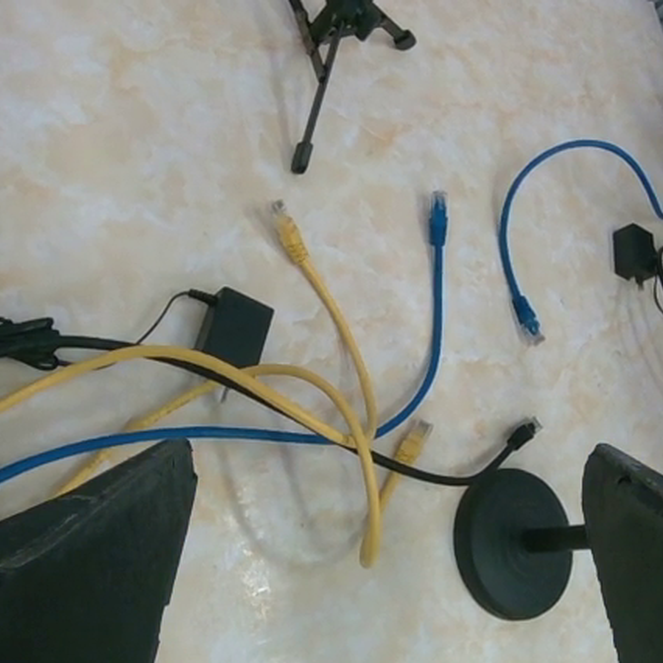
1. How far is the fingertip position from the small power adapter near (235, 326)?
262 millimetres
